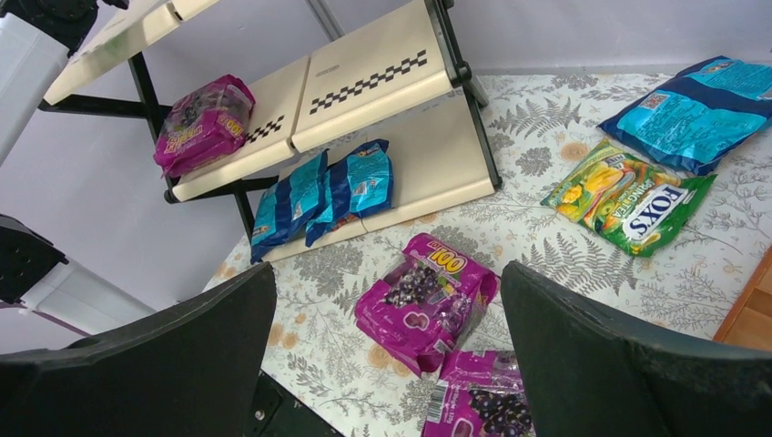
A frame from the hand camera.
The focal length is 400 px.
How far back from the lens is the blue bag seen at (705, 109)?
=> 19.7 in
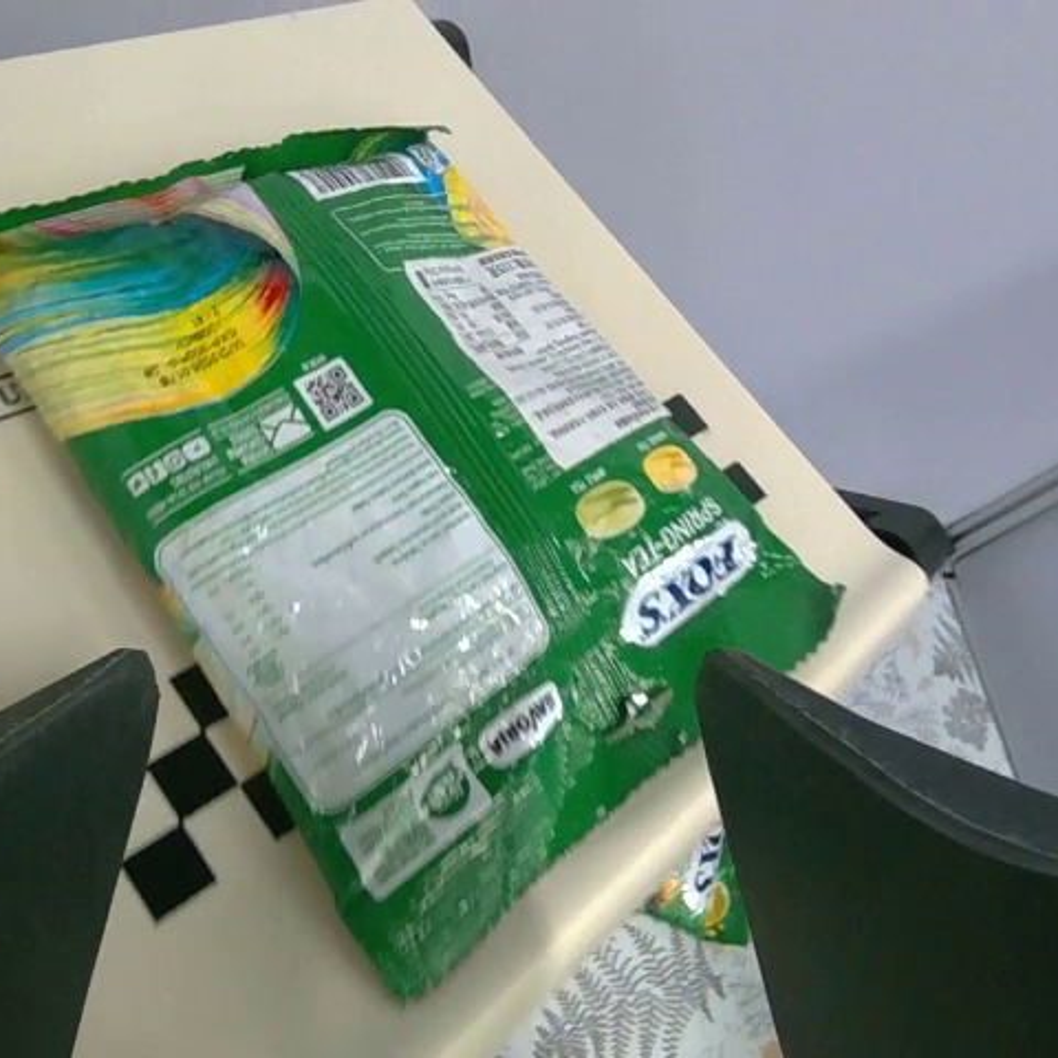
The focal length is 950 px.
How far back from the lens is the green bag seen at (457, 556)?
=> 7.5 in
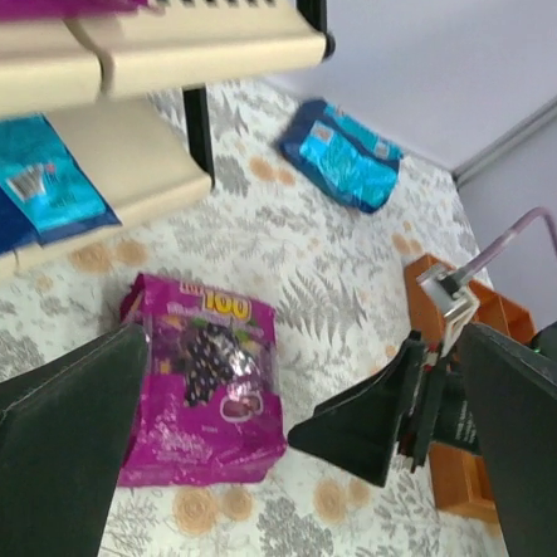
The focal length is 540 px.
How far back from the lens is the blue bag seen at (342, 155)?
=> 30.9 in
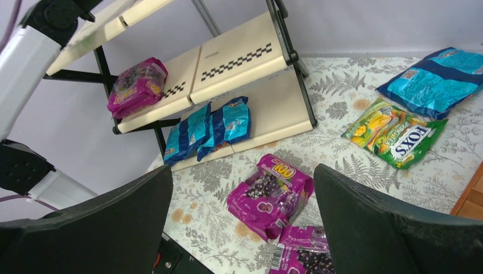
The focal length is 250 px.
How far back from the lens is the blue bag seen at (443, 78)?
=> 20.3 in
